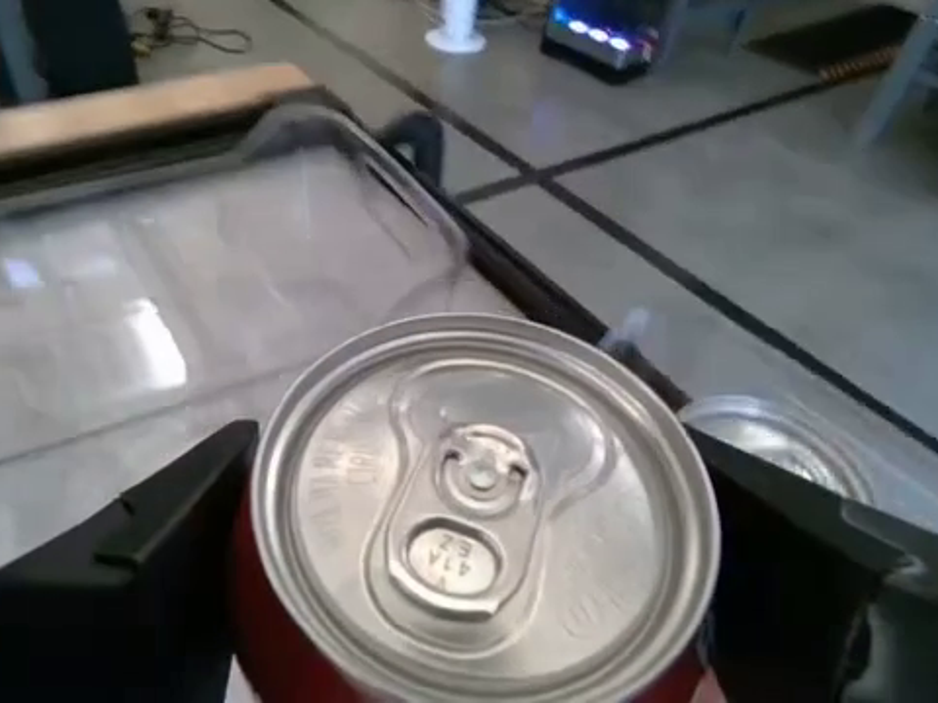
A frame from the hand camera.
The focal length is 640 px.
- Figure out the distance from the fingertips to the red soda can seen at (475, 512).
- That's about 1.1 inches.
